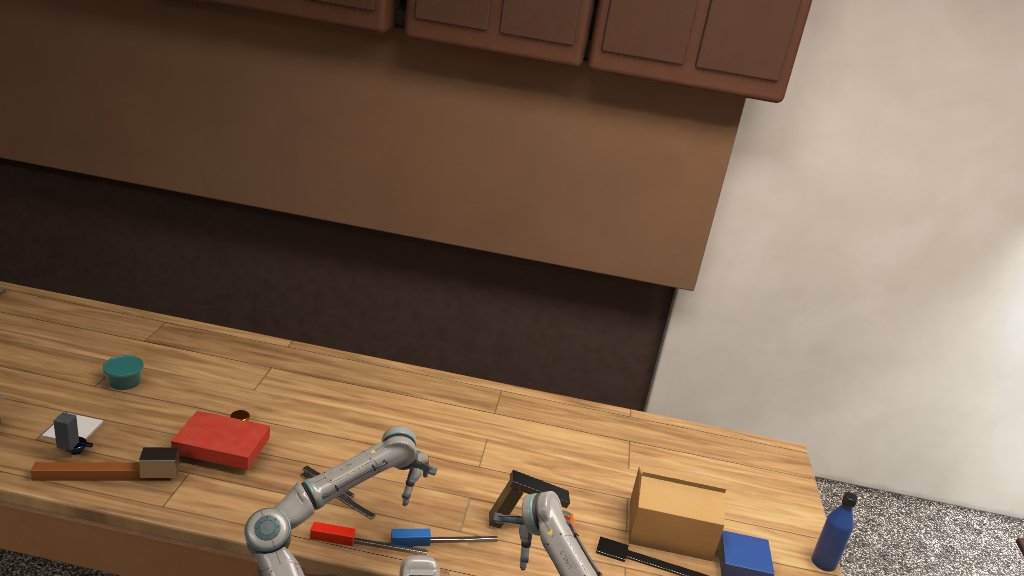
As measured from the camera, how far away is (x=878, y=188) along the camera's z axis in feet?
11.574

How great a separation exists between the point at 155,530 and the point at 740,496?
1643mm

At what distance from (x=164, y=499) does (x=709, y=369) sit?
2.598 metres

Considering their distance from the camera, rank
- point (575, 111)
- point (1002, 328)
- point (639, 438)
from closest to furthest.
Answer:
point (639, 438), point (575, 111), point (1002, 328)

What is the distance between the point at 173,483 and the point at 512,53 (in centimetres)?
188.0

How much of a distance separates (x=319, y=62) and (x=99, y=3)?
3.137 feet

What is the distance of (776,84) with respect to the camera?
303.4 centimetres

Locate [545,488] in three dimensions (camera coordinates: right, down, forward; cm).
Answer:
(8.9, 53.3, 223.5)

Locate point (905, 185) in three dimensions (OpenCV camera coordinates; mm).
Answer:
(1640, -427, 3506)

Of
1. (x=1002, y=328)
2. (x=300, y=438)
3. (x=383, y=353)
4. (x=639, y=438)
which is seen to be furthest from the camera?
(x=383, y=353)

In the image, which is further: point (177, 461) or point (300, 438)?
point (300, 438)

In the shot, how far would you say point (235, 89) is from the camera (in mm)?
3574

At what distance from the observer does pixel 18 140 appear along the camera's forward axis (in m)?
3.831

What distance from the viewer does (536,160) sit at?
3515mm

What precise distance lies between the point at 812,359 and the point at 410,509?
7.698 ft

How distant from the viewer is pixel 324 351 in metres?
2.922

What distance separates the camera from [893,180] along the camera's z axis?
137.97 inches

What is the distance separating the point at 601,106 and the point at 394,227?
1059 mm

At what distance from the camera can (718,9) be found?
294.0 centimetres

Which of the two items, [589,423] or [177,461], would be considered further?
[589,423]

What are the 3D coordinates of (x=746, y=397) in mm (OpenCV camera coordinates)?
(1128, 527, 4047)

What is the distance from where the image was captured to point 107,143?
148.49 inches

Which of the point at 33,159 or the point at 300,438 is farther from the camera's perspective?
the point at 33,159
